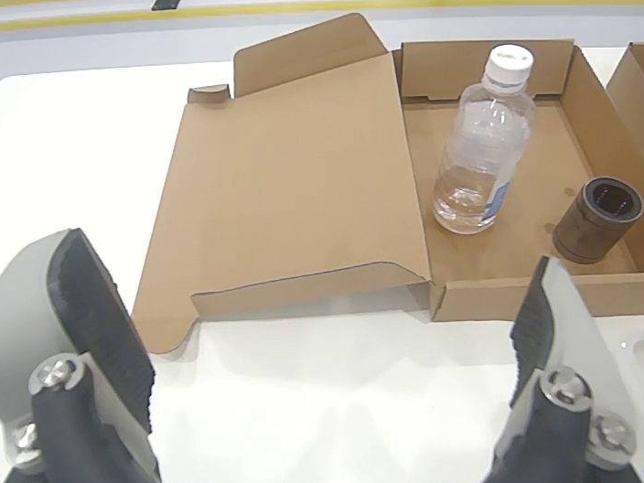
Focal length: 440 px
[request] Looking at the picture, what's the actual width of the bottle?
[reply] Approx. 0.057 metres.
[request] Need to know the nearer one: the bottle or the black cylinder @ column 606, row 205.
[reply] The bottle.
